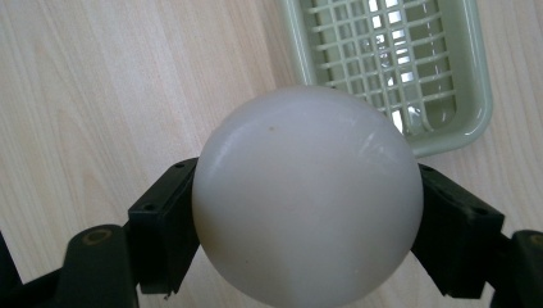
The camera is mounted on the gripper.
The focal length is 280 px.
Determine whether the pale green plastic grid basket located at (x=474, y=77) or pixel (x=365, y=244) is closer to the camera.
pixel (x=365, y=244)

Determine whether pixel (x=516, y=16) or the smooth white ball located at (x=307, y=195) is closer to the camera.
the smooth white ball located at (x=307, y=195)

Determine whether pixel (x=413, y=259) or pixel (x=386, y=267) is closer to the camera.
pixel (x=386, y=267)

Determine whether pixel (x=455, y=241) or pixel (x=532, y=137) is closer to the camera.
pixel (x=455, y=241)

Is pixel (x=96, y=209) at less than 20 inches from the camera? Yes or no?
yes

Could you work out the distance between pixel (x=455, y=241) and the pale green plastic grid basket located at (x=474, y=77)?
roughly 3.7 inches

